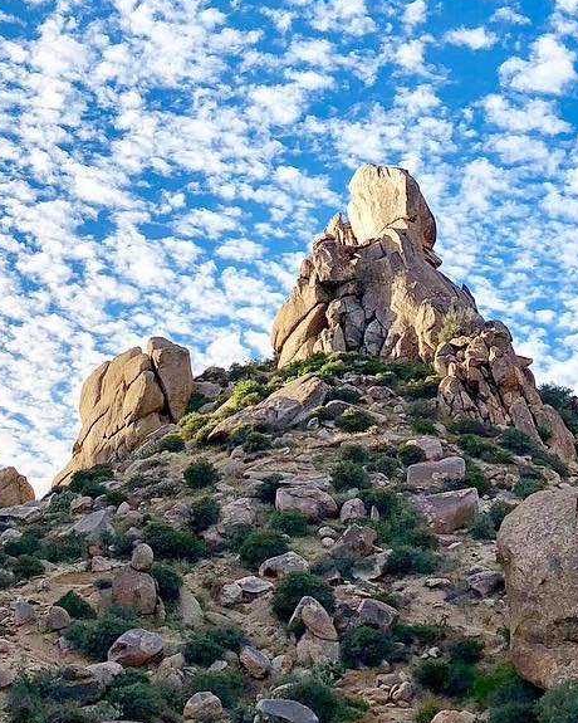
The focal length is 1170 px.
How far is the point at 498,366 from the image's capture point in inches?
2149

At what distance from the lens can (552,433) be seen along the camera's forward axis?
175 feet

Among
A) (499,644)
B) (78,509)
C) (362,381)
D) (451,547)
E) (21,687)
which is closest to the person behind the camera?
(21,687)

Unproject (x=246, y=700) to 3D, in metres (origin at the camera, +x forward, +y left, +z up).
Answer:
(27.10, 1.00, -7.56)

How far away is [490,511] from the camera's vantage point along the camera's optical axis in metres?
39.5

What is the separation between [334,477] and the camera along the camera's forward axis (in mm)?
43486

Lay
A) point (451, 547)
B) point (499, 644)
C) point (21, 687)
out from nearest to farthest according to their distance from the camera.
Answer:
point (21, 687), point (499, 644), point (451, 547)

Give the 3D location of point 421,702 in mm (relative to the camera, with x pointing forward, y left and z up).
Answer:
(27920, -2934, -7691)

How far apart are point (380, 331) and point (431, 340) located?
398 cm

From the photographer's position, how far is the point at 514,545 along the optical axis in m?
26.9

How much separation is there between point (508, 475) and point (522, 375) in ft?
39.2

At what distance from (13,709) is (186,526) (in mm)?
17574

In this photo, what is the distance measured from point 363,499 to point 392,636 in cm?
1077

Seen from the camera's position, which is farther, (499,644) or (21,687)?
(499,644)

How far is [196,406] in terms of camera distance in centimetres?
6171

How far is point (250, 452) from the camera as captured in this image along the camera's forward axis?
4960 centimetres

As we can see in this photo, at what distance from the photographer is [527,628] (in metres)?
25.9

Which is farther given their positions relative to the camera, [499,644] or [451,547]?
[451,547]

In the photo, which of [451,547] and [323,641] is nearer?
[323,641]

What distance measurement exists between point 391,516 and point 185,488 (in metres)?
9.30

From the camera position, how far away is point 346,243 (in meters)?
68.8

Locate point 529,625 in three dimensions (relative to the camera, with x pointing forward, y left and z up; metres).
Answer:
(25.87, -4.98, -5.50)

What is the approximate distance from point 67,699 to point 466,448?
2562cm
